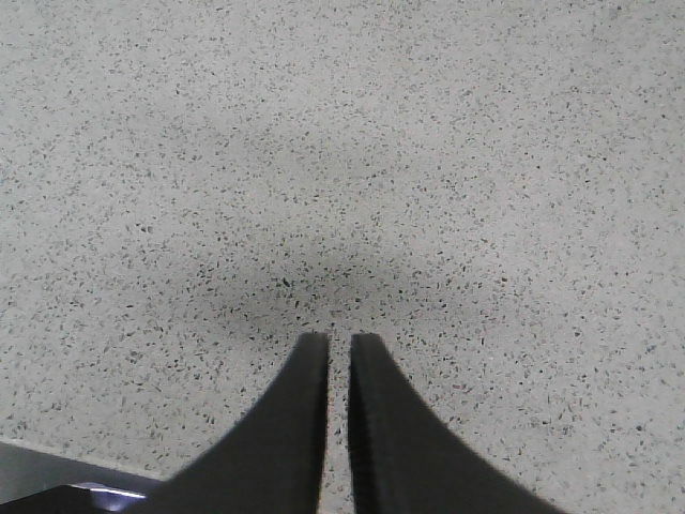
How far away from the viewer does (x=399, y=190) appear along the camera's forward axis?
1.004 ft

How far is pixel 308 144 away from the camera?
316 mm

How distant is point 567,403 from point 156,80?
0.298 metres

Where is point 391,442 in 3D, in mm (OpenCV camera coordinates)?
(7, 27, 73)

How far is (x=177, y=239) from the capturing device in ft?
0.962

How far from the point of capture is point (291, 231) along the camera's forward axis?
296 millimetres

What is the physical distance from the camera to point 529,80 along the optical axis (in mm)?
335

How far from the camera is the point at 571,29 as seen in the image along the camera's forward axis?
35.0cm

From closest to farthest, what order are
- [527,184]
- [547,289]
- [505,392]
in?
[505,392], [547,289], [527,184]

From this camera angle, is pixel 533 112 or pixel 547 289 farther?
pixel 533 112

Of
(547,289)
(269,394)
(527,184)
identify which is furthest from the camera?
(527,184)

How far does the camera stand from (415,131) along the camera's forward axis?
32.1 cm

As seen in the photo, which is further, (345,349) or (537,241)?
(537,241)

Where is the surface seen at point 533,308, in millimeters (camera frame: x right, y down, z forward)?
(103, 34, 281)

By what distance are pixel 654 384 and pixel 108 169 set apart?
1.039 feet

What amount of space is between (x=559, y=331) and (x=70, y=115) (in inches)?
12.06

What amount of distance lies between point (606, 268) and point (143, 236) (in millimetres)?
255

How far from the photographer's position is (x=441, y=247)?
0.962 feet

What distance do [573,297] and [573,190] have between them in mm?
65

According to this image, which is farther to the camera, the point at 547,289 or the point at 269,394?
the point at 547,289

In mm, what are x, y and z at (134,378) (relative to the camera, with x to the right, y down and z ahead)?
(-103, 67, 266)

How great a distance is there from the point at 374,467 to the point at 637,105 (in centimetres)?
33.6

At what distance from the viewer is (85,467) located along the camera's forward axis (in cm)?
25.0
